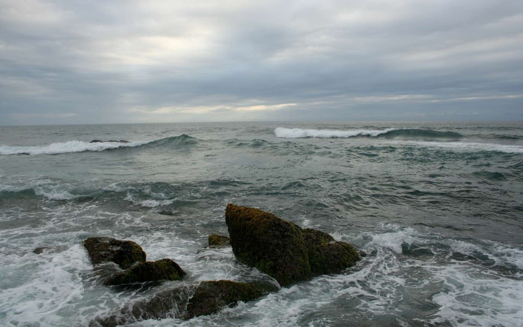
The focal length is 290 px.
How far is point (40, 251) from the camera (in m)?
5.781
